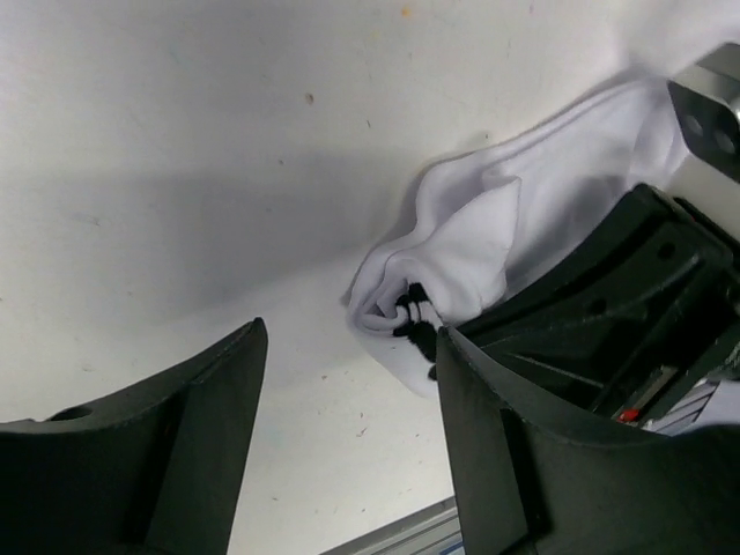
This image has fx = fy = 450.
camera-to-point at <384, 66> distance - 15cm
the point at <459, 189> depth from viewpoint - 20cm
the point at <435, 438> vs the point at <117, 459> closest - the point at <117, 459>
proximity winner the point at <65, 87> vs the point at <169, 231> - the point at <65, 87>
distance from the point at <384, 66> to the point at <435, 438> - 23cm
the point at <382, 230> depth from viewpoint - 19cm
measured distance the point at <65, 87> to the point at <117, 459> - 10cm
